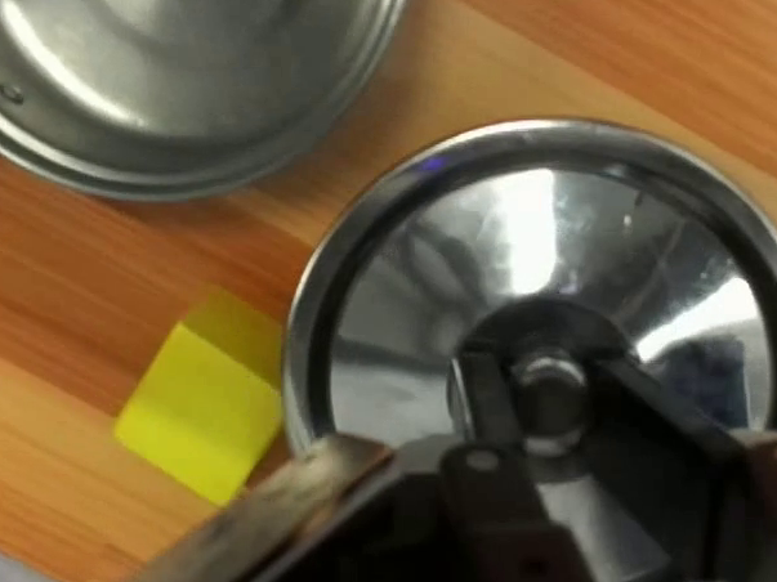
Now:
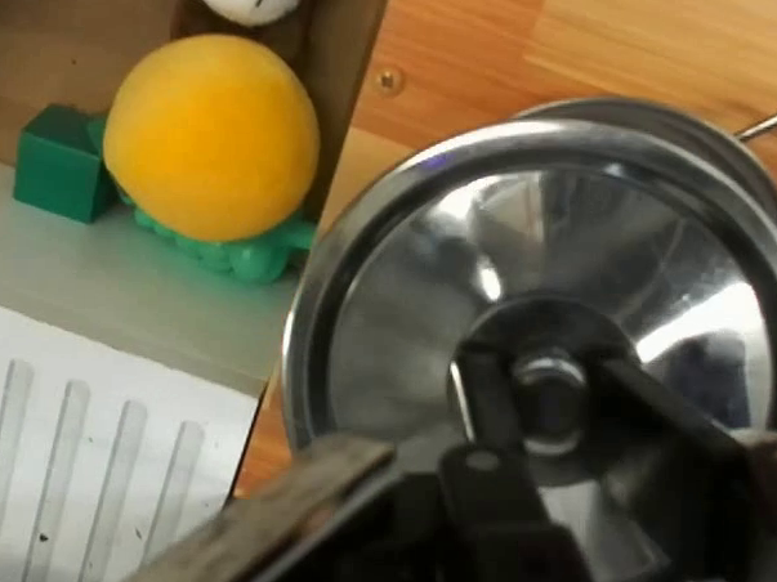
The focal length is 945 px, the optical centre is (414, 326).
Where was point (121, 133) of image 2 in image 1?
out of view
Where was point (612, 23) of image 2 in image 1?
out of view
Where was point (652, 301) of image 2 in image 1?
moved
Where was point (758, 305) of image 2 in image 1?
moved
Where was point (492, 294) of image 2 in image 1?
moved
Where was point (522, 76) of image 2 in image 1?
out of view
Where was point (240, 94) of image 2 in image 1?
out of view
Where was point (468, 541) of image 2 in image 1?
on the gripper
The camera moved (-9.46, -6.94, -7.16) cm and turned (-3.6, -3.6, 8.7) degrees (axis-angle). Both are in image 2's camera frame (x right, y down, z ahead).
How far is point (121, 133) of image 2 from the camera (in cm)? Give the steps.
Match in image 1: out of view, so can't triangulate
Depth ≈ 28.7 cm
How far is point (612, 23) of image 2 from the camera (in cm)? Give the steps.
Match in image 1: out of view, so can't triangulate
Depth ≈ 23.7 cm
